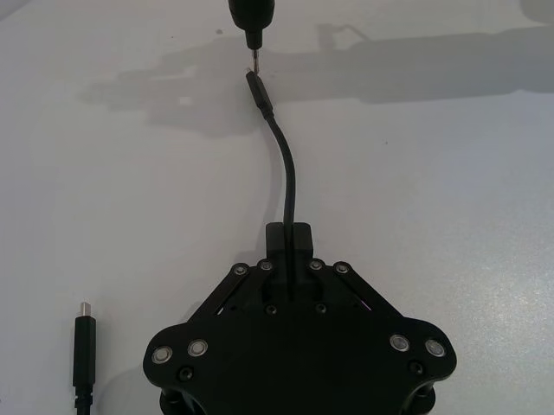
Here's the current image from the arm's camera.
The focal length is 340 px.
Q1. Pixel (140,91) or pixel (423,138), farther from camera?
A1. The more distant is pixel (140,91).

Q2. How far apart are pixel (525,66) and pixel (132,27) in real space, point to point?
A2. Close to 32cm.

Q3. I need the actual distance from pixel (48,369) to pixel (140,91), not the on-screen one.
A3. Estimated: 20cm.

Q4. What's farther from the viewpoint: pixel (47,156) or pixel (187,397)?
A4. Pixel (47,156) is deeper.

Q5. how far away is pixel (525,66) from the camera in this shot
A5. 24cm or so.

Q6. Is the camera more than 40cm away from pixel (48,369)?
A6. nope

